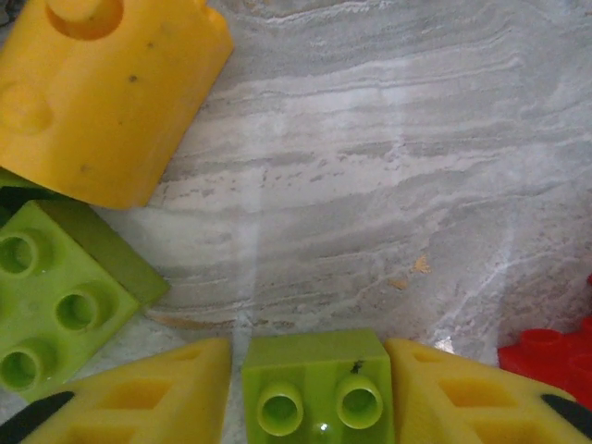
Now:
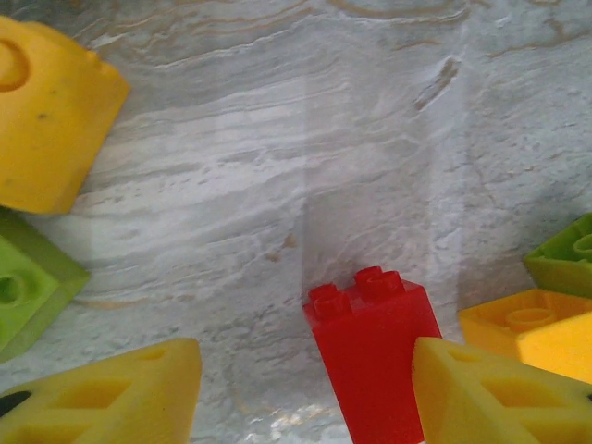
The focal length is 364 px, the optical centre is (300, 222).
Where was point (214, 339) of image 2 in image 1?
hidden
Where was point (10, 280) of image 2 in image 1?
[80, 298]
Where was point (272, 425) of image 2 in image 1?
out of view
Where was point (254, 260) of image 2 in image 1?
[374, 285]
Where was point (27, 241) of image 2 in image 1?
[98, 242]
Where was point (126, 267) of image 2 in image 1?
[212, 280]
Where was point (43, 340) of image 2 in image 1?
[109, 359]
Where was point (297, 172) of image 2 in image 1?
[440, 175]
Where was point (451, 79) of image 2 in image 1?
out of view
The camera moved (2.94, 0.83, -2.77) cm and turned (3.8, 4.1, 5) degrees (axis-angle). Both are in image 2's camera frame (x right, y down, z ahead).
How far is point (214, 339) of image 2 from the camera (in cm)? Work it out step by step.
Match in image 1: hidden, so can't triangulate
Estimated depth ~ 12.0 cm
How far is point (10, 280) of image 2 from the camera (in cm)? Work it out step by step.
Match in image 1: (80, 298)
Lens distortion: small
Corrected for the turn = (80, 298) rotated by (-3.8, -4.1, -5) degrees = (47, 349)
Disparity in y = 349 - 280 = 69 px
Pixels from centre = 349 - 222 = 127 px
Depth = (focal length * move down - pixels from centre * move ahead) / disparity = (364 * 0.83 - 127 * (-2.77)) / 69 = (302.12 - (-351.79)) / 69 = 653.91 / 69 = 9.5 cm
